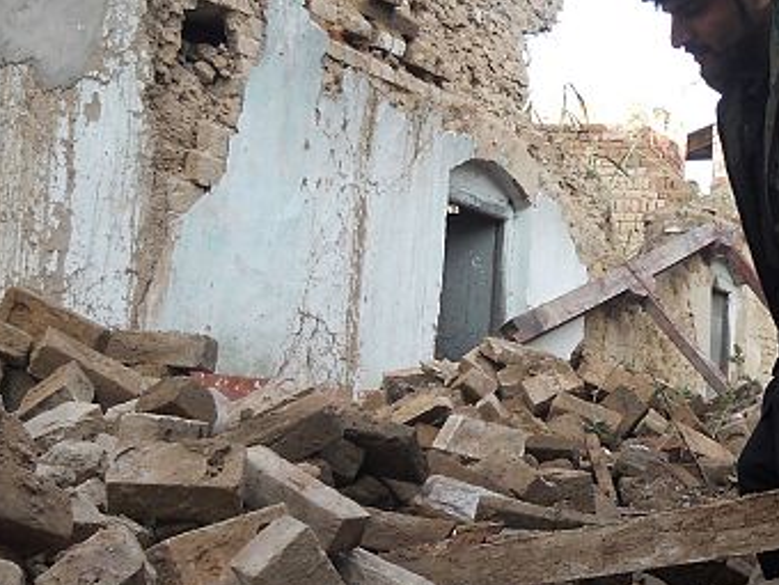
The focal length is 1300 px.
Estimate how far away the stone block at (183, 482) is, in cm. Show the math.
Edge pixels: (104, 482), (242, 482)
Real size ≈ 35.8 cm
Size in the image = 242 − 104 = 138 px
Distance from the camera = focal length × real size ÷ size in the image = 1300 × 35.8 ÷ 138 = 337.2 cm
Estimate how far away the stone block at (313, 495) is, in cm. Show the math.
Edge pixels: (242, 466), (363, 537)
Real size ≈ 36.7 cm
Size in the image = √((363 − 242)² + (537 − 466)²) = 140 px
Distance from the camera = focal length × real size ÷ size in the image = 1300 × 36.7 ÷ 140 = 340.8 cm
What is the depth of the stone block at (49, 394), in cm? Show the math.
Edge pixels: (13, 412), (94, 388)
Real size ≈ 29.3 cm
Size in the image = √((94 − 13)² + (412 − 388)²) = 84 px
Distance from the camera = focal length × real size ÷ size in the image = 1300 × 29.3 ÷ 84 = 453.5 cm
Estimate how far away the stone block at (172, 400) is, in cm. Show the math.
Edge pixels: (136, 400), (218, 415)
Real size ≈ 28.3 cm
Size in the image = √((218 − 136)² + (415 − 400)²) = 83 px
Distance from the camera = focal length × real size ÷ size in the image = 1300 × 28.3 ÷ 83 = 443.3 cm
